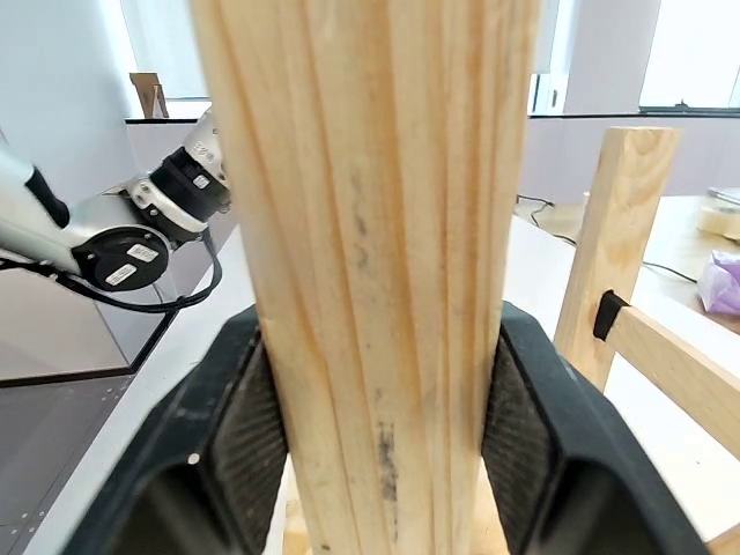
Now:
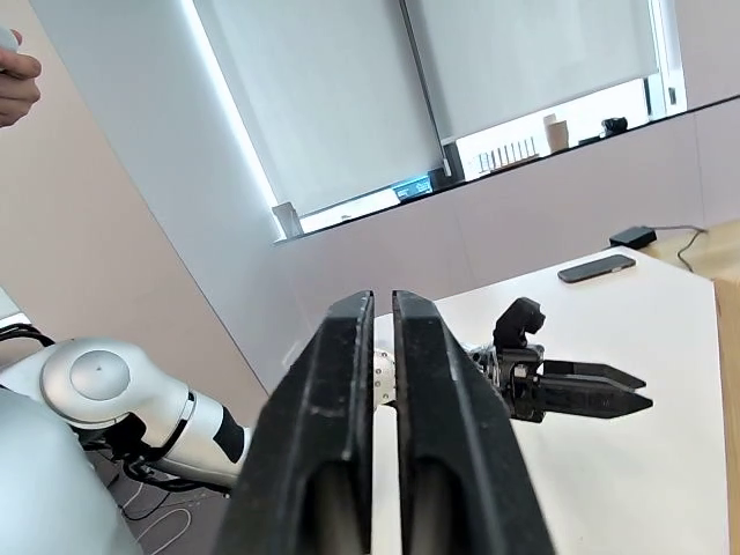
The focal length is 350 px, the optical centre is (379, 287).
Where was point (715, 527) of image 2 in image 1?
hidden
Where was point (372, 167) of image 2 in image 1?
hidden
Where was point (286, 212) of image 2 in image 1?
[148, 85]
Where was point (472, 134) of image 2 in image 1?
hidden
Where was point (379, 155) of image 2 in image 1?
hidden
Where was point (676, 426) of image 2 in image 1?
hidden
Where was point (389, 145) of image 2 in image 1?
hidden
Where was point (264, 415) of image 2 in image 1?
on the gripper
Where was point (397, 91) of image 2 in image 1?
out of view
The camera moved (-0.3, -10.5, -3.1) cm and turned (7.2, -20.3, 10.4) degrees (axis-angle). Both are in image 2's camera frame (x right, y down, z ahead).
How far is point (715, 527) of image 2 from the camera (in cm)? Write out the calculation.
Match in image 1: hidden, so can't triangulate
Depth ≈ 28.8 cm
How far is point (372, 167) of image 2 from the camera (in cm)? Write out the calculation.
Match in image 1: hidden, so can't triangulate
Depth ≈ 182.1 cm
